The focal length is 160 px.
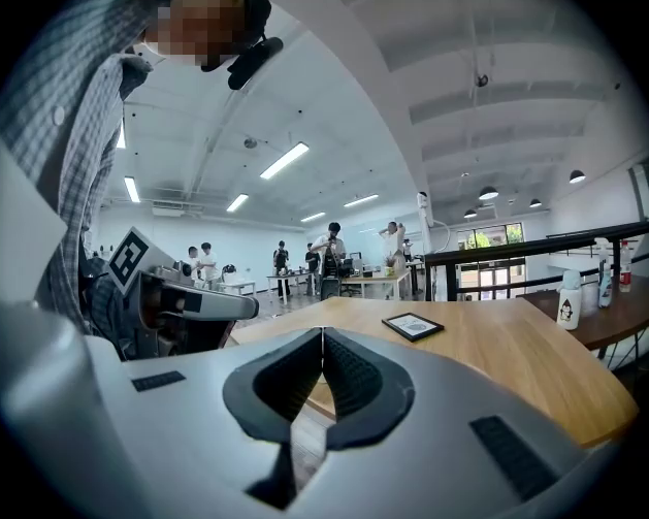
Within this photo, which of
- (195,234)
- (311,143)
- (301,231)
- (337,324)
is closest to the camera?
(337,324)

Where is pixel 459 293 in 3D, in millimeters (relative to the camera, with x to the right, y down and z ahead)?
(851, 221, 798)

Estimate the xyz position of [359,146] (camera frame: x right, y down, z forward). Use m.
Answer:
(0.852, -2.727, 3.199)

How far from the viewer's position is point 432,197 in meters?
5.224

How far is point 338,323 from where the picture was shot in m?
0.673

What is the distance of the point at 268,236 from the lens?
5518mm

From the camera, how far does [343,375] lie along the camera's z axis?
80mm

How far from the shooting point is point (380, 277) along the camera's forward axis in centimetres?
196.4

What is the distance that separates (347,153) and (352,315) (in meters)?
4.019

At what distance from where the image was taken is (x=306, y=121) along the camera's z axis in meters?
2.352

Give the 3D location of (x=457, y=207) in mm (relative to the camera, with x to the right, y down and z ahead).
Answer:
(5025, -1906, 4666)

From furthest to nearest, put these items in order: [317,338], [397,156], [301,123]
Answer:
[397,156] > [301,123] > [317,338]

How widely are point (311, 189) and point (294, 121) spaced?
2.761 m

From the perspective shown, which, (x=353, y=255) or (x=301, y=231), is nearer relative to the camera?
(x=353, y=255)

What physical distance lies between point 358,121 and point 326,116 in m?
0.667

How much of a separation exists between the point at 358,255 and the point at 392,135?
13.390 feet

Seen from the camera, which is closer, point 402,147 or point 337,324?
point 337,324

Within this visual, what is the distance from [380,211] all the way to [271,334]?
5.584m

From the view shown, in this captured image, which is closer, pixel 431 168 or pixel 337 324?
pixel 337 324

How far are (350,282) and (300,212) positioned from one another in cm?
502.0

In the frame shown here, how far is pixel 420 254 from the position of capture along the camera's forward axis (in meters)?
5.003

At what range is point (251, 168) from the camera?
3.478 metres

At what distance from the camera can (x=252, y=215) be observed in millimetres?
5209
